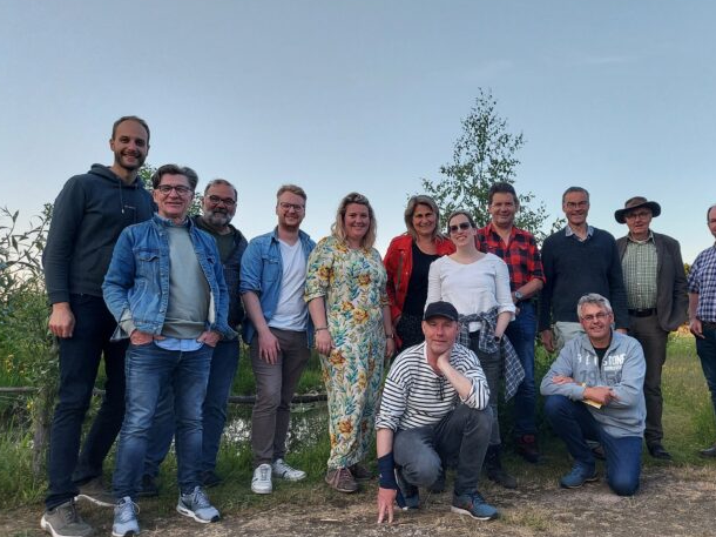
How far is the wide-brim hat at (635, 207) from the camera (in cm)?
447.0
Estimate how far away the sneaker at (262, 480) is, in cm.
380.2
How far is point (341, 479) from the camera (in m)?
3.782
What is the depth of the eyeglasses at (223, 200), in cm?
363.0
